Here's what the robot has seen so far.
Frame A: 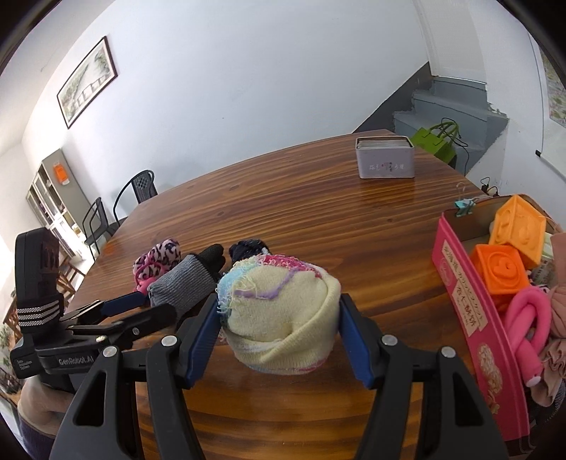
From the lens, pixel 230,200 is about 46.0 centimetres away.
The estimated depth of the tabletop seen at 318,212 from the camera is 32.6 centimetres.
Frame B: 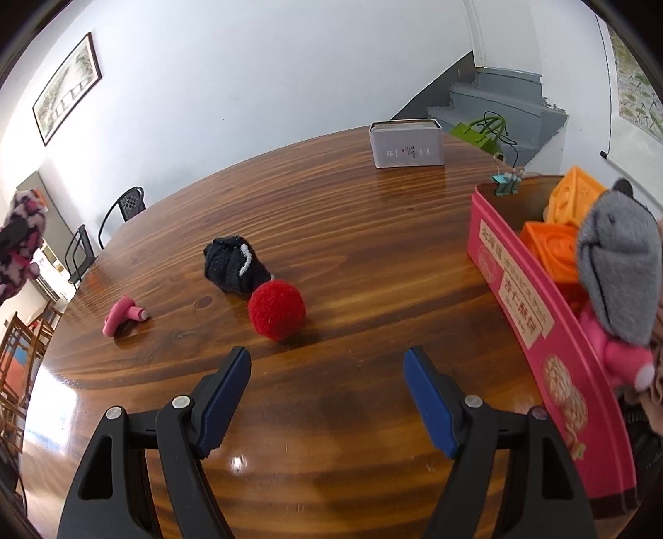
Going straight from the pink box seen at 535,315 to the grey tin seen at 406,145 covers 29.5 centimetres.
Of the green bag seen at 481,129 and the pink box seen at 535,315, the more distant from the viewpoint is the green bag.
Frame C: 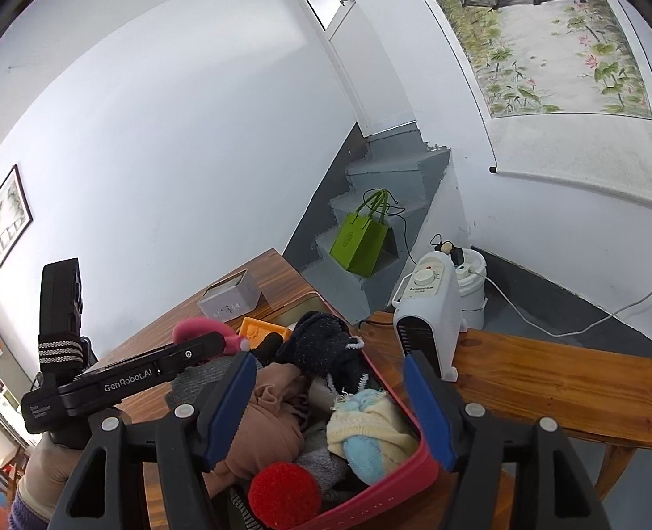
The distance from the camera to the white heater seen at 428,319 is 43.7 centimetres.
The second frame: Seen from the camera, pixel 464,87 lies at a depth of 118.9 centimetres.
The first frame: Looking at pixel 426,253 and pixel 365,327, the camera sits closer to pixel 365,327.
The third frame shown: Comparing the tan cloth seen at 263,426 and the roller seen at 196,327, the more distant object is the roller.
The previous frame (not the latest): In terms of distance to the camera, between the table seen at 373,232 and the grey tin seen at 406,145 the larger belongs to the grey tin.
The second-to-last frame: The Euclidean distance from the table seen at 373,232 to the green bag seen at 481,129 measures 110.8 centimetres.
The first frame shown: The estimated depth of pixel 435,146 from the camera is 77.5 centimetres.
